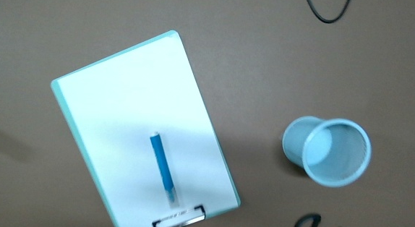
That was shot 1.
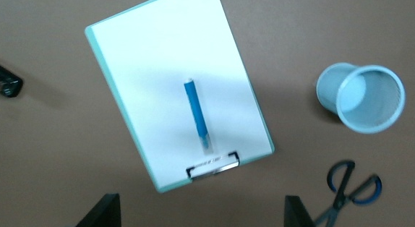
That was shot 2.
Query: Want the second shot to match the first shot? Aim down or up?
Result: up
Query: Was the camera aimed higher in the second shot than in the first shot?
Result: no
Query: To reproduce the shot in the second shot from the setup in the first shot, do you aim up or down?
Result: down
